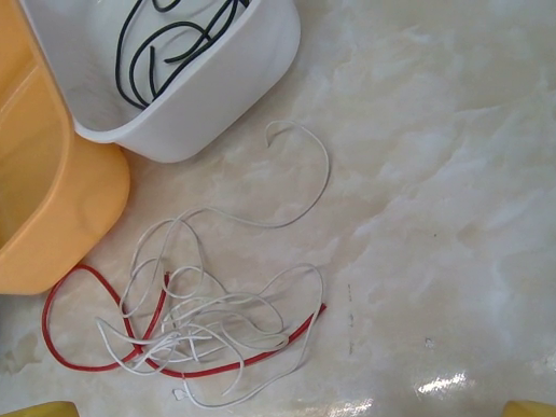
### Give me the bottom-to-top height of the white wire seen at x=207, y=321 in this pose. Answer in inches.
1.2

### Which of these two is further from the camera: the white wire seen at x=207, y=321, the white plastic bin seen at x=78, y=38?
white plastic bin

